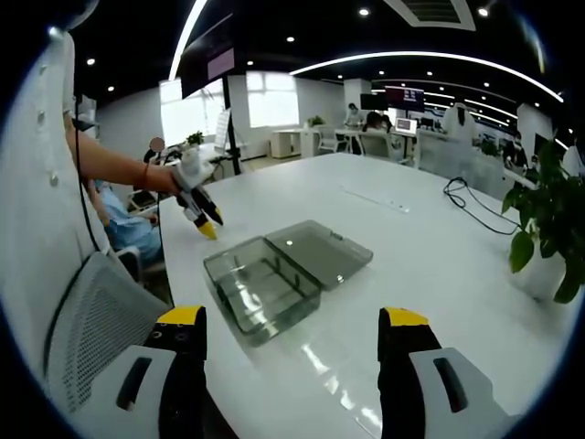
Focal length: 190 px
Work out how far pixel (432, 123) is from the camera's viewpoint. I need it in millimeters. 4529mm
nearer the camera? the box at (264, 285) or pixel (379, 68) The box at (264, 285)
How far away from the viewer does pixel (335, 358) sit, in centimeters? 18.3cm
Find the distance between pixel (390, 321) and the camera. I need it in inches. 3.4in
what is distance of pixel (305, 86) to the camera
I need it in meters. 5.086m
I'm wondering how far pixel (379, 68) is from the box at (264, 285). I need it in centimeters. 622.7cm
